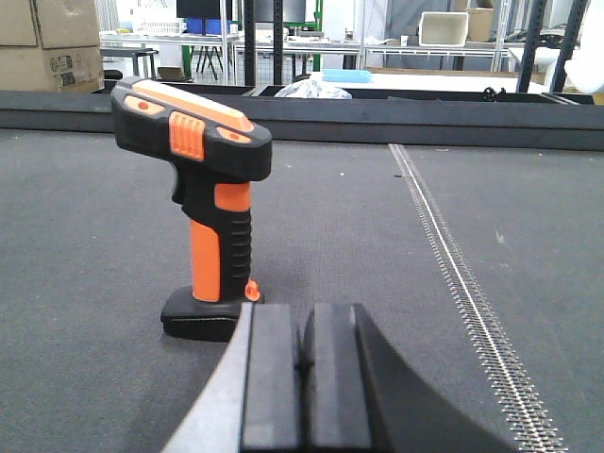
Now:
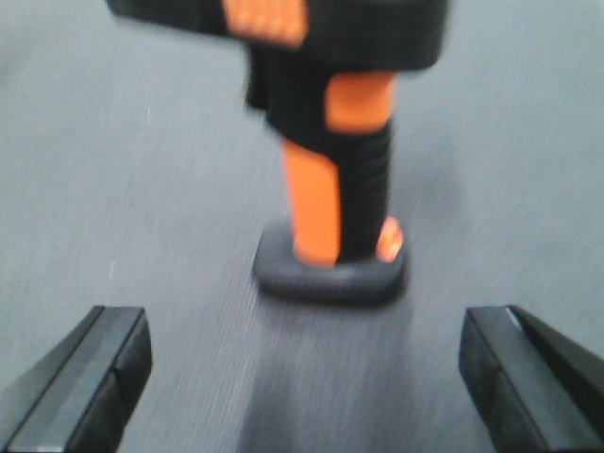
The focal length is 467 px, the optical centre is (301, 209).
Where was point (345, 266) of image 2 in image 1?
[223, 303]
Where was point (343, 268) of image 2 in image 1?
[221, 304]
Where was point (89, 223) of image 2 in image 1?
[39, 294]
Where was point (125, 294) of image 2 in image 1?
[63, 334]
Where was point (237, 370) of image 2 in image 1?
[141, 372]
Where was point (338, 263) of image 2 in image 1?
[218, 303]
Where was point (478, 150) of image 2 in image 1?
[323, 262]
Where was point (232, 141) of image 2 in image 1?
[156, 251]
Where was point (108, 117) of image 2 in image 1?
[61, 234]
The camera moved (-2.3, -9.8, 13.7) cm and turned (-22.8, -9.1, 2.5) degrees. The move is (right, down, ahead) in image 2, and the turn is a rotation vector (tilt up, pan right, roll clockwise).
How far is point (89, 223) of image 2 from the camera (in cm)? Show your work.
In image 1: (39, 294)
Lens distortion: small
Corrected for the turn = (39, 294) rotated by (22.8, 9.1, -2.5) degrees = (129, 115)
Shift in y = 115 - 223 = -108 px
Pixels from centre = 115 - 209 = -94 px
Depth = (focal length * move down - pixels from centre * move ahead) / shift = (467 * (-9.8) - (-94) * 13.7) / (-108) = (-4576.6 - (-1287.8)) / (-108) = -3288.8 / (-108) = 30.5 cm
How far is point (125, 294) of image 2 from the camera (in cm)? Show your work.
In image 1: (63, 334)
Lens distortion: small
Corrected for the turn = (63, 334) rotated by (22.8, 9.1, -2.5) degrees = (157, 151)
Shift in y = 151 - 294 = -143 px
Pixels from centre = 151 - 209 = -58 px
Depth = (focal length * move down - pixels from centre * move ahead) / shift = (467 * (-9.8) - (-58) * 13.7) / (-143) = (-4576.6 - (-794.6)) / (-143) = -3782 / (-143) = 26.4 cm
